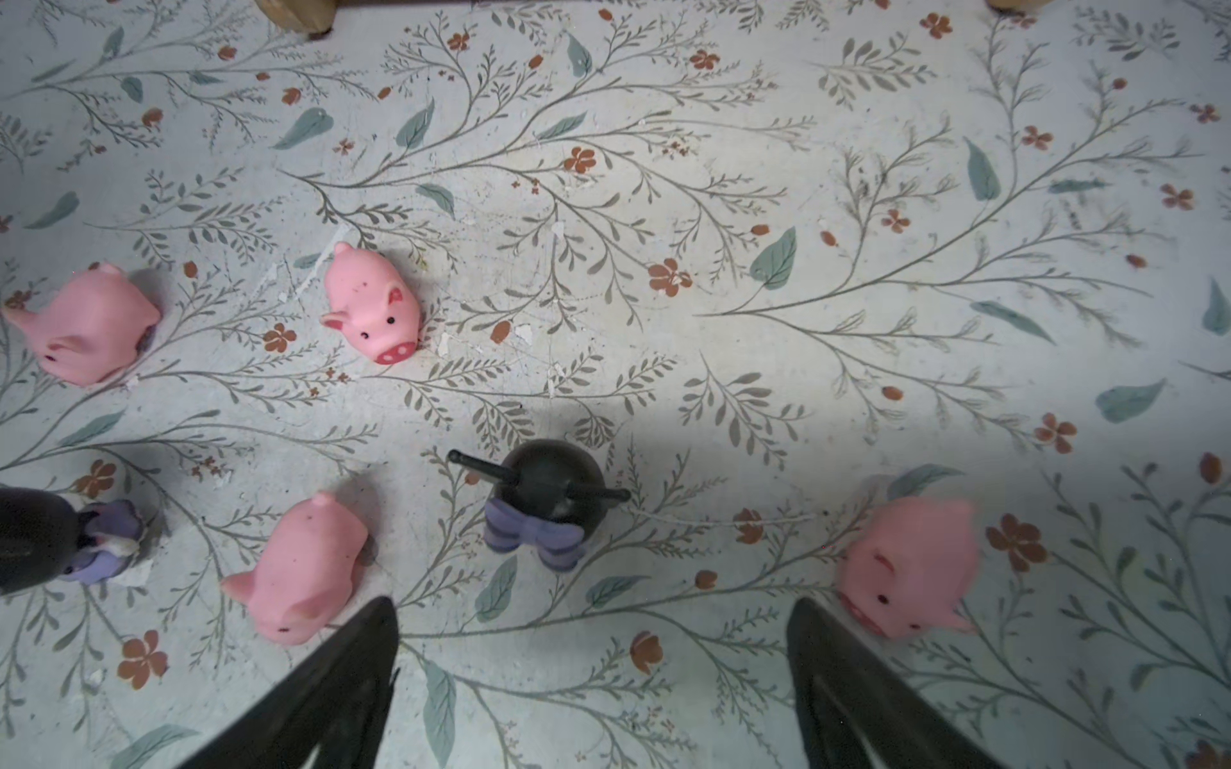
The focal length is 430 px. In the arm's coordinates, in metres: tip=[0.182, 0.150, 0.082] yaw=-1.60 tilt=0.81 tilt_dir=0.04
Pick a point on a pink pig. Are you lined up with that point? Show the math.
Pink pig: at (297, 588)
Where the gripper would land if lowered straight down: (603, 585)
Error right in the picture ≈ -0.100 m
Error up in the picture ≈ 0.002 m
Picture right, in the arm's axes = (cos(yaw), sin(yaw)) = (cos(-1.60), sin(-1.60)) = (-0.029, -1.000)
Picture up, in the arm's axes = (-sin(yaw), cos(yaw)) = (1.000, -0.029)
Move = error right · picture right + error up · picture up = -0.100 · (-0.029, -1.000) + 0.002 · (1.000, -0.029) = (0.005, 0.100) m
New position = tip + move = (0.182, 0.150) + (0.005, 0.100) = (0.187, 0.250) m
Length of the move = √(0.005² + 0.100²) = 0.100 m
Lined up (within 0.02 m)? 0.100 ≥ 0.02, so no
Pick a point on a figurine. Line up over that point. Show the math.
Figurine: at (912, 564)
Where the gripper would land if lowered straight down: (603, 585)
Error right in the picture ≈ 0.100 m
Error up in the picture ≈ 0.007 m
Picture right, in the arm's axes = (cos(yaw), sin(yaw)) = (cos(-1.60), sin(-1.60)) = (-0.029, -1.000)
Picture up, in the arm's axes = (-sin(yaw), cos(yaw)) = (1.000, -0.029)
Move = error right · picture right + error up · picture up = 0.100 · (-0.029, -1.000) + 0.007 · (1.000, -0.029) = (0.004, -0.100) m
New position = tip + move = (0.182, 0.150) + (0.004, -0.100) = (0.186, 0.050) m
Length of the move = √(0.004² + (-0.100)²) = 0.100 m
Lined up already (within 0.02 m)? 0.100 ≥ 0.02, so no
